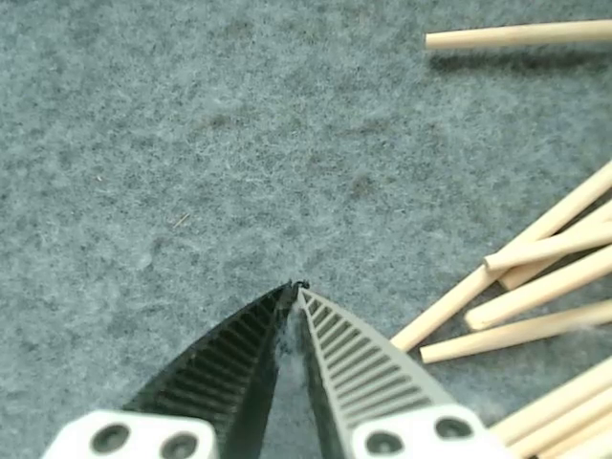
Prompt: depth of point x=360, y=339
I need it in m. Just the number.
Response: 0.099

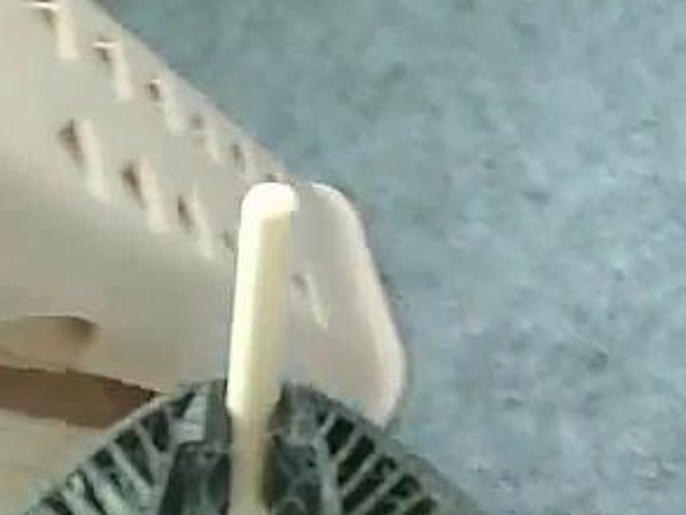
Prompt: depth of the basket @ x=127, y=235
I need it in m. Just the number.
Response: 0.165

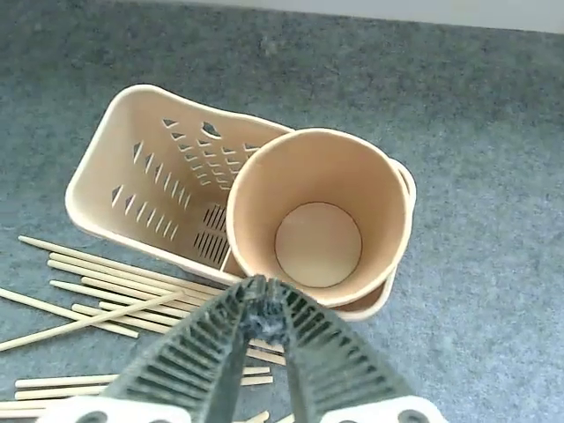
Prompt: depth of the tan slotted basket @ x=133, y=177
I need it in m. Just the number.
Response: 0.222

